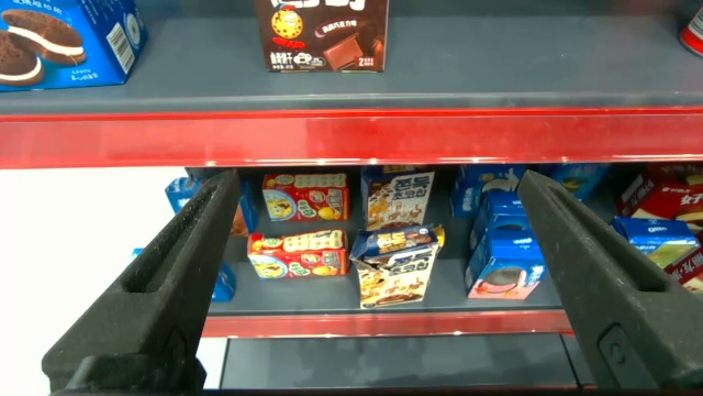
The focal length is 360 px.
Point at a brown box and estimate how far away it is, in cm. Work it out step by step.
Location: (320, 32)
Edges: (260, 36), (386, 36)
Span in the image = 386 - 260 = 126 px
True span ≈ 8.8 cm
Depth = focal length * true span / span in the image = 360 * 8.8 / 126 = 25.1 cm
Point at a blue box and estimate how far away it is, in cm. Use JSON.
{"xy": [66, 40], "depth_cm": 23.9}
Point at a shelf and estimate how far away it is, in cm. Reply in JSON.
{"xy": [352, 139], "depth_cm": 25.6}
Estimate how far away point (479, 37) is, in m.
0.304
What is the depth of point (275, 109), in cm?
25.3
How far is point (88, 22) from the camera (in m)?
0.233
